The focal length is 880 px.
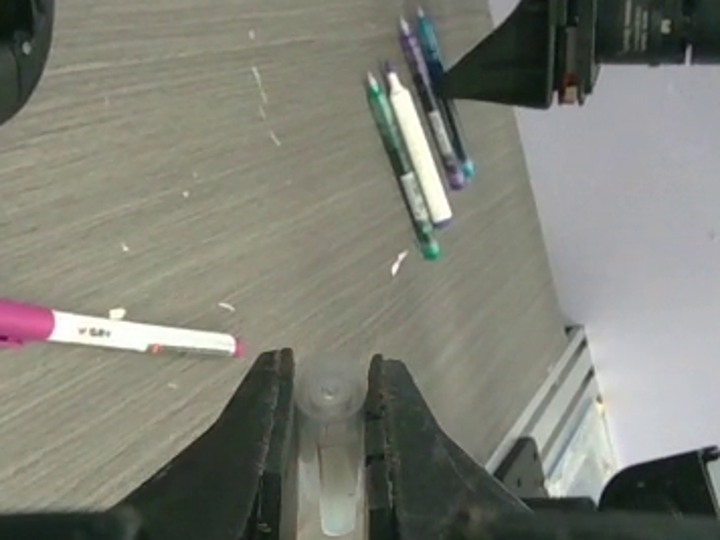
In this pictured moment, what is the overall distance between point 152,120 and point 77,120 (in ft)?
0.132

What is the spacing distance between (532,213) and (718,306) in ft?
0.595

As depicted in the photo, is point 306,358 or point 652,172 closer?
point 306,358

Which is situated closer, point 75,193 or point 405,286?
point 75,193

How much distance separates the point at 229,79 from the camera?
1.306ft

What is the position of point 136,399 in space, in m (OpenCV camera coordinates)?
(-0.082, 0.047, 0.318)

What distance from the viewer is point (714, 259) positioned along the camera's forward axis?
0.753 m

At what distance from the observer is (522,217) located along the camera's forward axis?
0.733 meters

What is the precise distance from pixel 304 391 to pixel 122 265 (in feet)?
0.721

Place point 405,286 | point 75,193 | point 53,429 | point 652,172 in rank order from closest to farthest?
1. point 53,429
2. point 75,193
3. point 405,286
4. point 652,172

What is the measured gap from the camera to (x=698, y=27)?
20.19 inches

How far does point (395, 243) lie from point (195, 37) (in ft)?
0.612

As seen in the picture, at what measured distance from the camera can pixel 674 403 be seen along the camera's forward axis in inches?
31.68

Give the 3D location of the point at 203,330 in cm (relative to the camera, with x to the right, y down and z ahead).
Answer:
(-6.4, 2.5, 35.7)

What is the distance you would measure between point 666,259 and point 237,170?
1.630ft

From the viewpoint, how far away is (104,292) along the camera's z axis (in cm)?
31.1

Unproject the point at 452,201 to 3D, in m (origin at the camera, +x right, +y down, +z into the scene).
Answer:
(0.063, -0.047, 0.605)

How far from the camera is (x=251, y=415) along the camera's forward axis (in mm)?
107

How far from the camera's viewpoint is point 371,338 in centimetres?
47.7

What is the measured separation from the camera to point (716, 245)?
74.8 centimetres

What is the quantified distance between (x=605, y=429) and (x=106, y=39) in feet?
2.144

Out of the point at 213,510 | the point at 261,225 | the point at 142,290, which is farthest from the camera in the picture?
the point at 261,225

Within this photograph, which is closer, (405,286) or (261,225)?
(261,225)
